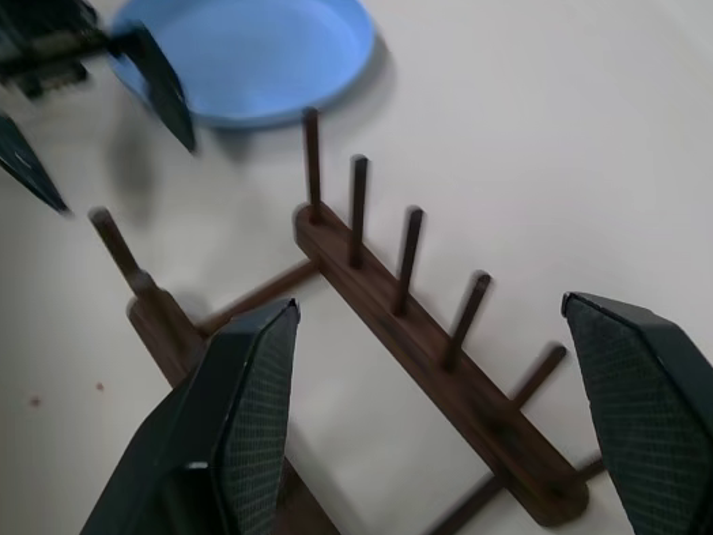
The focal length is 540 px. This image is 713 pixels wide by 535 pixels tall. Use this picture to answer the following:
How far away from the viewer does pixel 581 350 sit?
0.10 meters

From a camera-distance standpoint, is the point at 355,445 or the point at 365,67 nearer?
the point at 355,445

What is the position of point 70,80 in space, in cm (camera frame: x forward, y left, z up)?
(30.4, 16.0, 10.4)

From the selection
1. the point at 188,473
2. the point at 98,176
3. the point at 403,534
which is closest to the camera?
the point at 188,473

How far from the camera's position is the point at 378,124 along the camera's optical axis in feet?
1.20

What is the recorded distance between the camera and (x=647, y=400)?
73mm

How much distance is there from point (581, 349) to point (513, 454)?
15.2 centimetres

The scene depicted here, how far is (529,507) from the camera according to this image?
22.9cm

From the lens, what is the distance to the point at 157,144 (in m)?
0.34

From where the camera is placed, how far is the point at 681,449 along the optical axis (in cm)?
6.6

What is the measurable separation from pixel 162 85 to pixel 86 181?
8.2 centimetres

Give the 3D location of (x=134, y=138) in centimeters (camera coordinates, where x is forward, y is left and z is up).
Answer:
(34.6, 14.1, 8.2)

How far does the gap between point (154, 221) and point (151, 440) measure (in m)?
0.27

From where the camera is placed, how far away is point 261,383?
78mm

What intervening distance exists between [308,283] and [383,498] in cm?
11.8

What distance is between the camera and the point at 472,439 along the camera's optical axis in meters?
0.24

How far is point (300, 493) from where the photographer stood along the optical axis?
0.24m

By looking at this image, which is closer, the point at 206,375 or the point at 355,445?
the point at 206,375

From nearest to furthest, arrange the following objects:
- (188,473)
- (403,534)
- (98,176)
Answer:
(188,473), (403,534), (98,176)

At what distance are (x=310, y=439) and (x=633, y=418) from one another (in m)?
0.20

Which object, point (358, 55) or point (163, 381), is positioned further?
point (358, 55)

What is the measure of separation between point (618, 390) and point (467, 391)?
0.17 m

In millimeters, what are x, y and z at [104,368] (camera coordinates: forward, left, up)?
(267, 124, -50)
